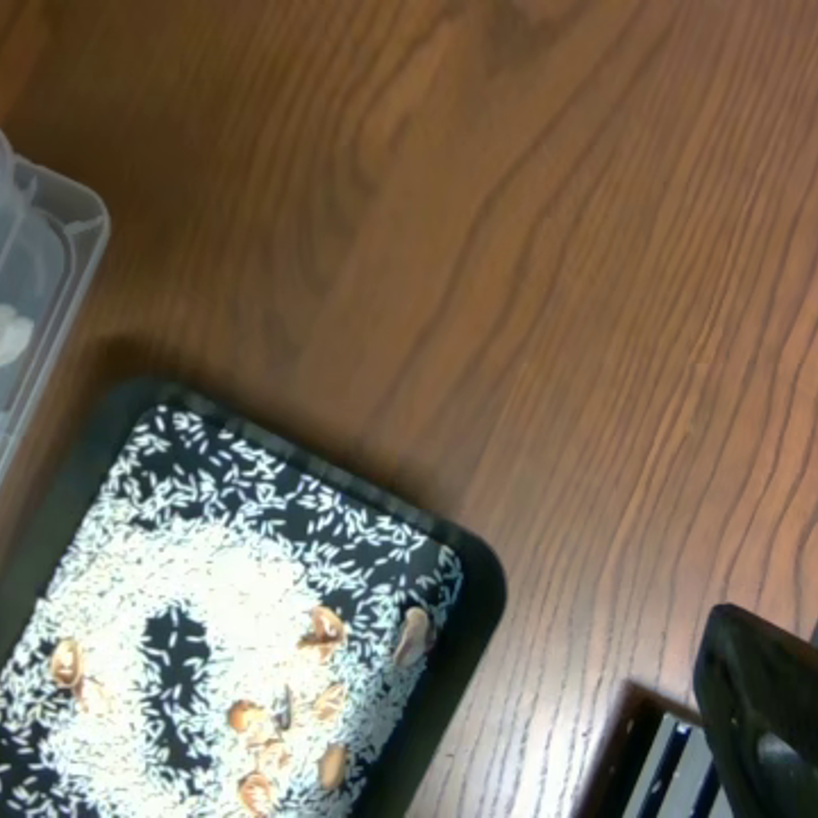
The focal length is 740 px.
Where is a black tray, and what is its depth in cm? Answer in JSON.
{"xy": [473, 580], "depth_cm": 33.0}
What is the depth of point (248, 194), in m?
0.35
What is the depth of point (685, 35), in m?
0.36
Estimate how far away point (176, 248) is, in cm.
34.9
